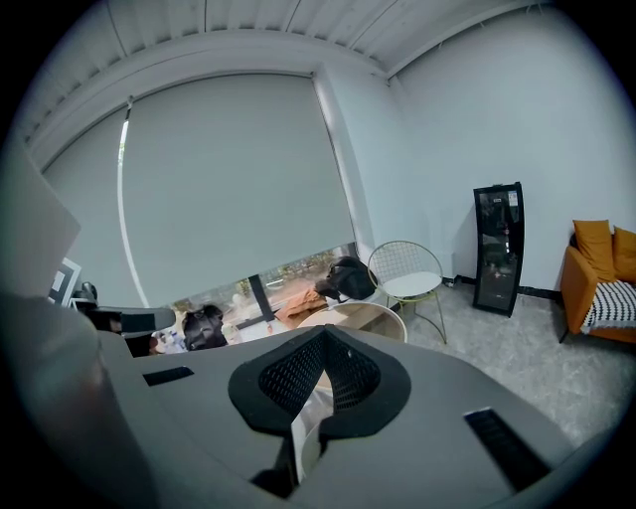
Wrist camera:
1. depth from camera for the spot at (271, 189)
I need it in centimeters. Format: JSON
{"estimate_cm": 96.0}
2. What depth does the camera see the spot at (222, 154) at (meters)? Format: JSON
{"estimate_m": 0.780}
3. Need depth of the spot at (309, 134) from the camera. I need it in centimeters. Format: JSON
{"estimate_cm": 103.5}
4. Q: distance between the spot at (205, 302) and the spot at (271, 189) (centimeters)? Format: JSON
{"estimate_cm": 100.1}
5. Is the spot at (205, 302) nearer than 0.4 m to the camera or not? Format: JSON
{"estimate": false}
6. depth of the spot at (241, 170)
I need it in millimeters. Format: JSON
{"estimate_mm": 856}
